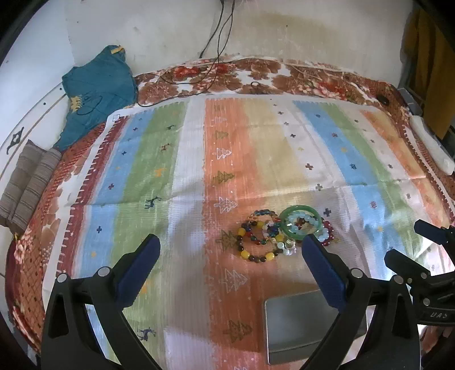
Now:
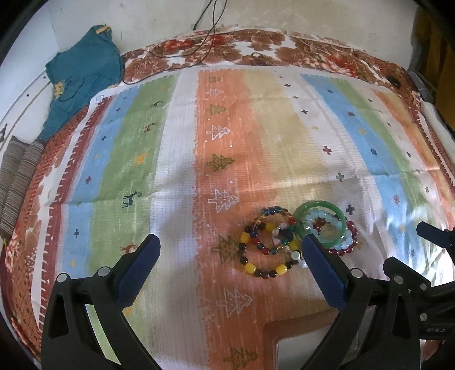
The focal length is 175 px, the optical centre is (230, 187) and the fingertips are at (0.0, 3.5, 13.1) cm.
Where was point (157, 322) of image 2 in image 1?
[169, 298]
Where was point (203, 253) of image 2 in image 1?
[209, 243]
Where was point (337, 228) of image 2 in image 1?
[314, 226]
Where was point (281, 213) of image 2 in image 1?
[269, 214]
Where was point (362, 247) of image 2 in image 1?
[338, 242]
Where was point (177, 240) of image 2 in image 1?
[189, 233]
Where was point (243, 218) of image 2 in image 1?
[240, 217]
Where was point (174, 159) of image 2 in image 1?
[187, 173]
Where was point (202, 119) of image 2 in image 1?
[209, 143]
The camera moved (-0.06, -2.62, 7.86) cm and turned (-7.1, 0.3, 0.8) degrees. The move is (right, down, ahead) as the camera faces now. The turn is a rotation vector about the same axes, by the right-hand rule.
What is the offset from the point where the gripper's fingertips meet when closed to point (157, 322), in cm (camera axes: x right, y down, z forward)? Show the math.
Match in image 1: (169, 298)
Lens distortion: too large to triangulate
Estimated depth ≈ 15.7 cm
Right of the camera ≈ -9.2 cm
Down from the camera ≈ 17.0 cm
Offset = (right, down, depth) - fingertips = (-9.2, 17.0, 15.7) - (0.0, 3.5, 13.1) = (-9.2, 13.5, 2.6) cm
If I closed now, would that point be between the fingertips? no
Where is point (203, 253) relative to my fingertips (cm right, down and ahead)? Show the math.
Match in image 1: (209, 243)
Lens distortion: small
Corrected for the turn = (209, 243) rotated by (7.1, -0.3, -0.8) degrees = (209, 220)
Disparity in y = 220 - 253 = -33 px
Pixels from centre = 220 - 187 = 33 px
Depth = (focal length · move down - pixels from centre · move ahead) / disparity = (175 · (-2.62) - 33 · 7.86) / (-33) = (-458.5 - 259.38) / (-33) = -717.88 / (-33) = 21.8 cm
Right of the camera ≈ -3.5 cm
Down from the camera ≈ 8.6 cm
Offset = (right, down, depth) - fingertips = (-3.5, 8.6, 21.8) - (0.0, 3.5, 13.1) = (-3.5, 5.1, 8.7) cm
If I closed now, would that point be between the fingertips? no
